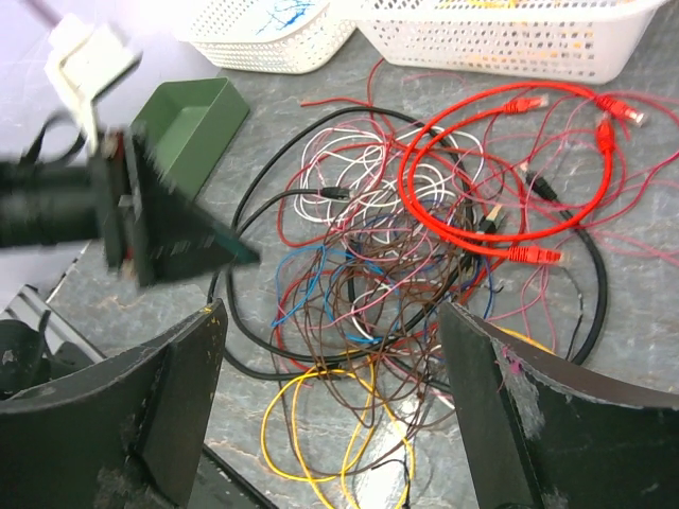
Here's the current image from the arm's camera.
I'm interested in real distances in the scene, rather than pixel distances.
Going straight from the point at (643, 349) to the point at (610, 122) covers 21.1 cm.
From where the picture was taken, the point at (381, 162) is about 47.2 cm away.
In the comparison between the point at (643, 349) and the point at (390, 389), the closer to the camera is the point at (643, 349).
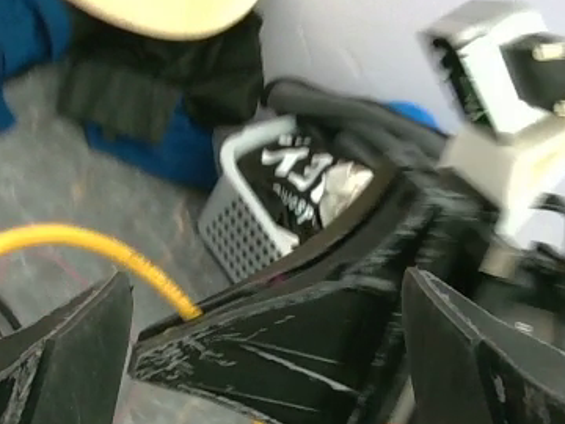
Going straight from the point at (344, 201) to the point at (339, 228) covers 37.6 cm.
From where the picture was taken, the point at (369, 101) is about 64.7 cm away.
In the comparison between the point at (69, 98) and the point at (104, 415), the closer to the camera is the point at (104, 415).
